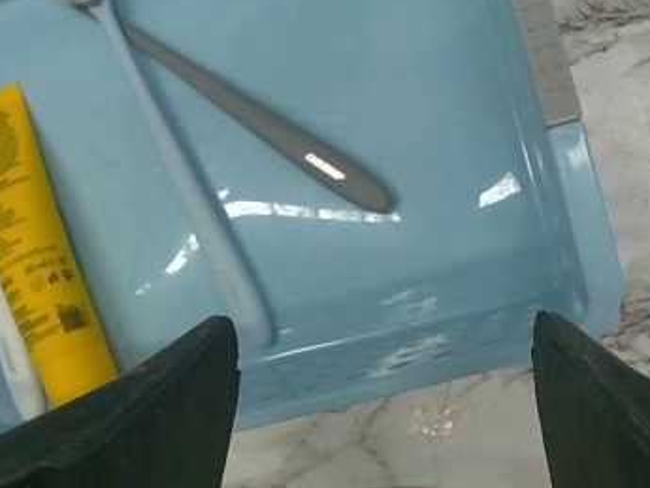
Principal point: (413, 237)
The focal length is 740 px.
Q: Where does the yellow tube lie, in centimeters, relative to the point between the gripper's closed fingertips? Use camera axes x right, y down, z forward.
A: (-16.1, -1.7, 16.4)
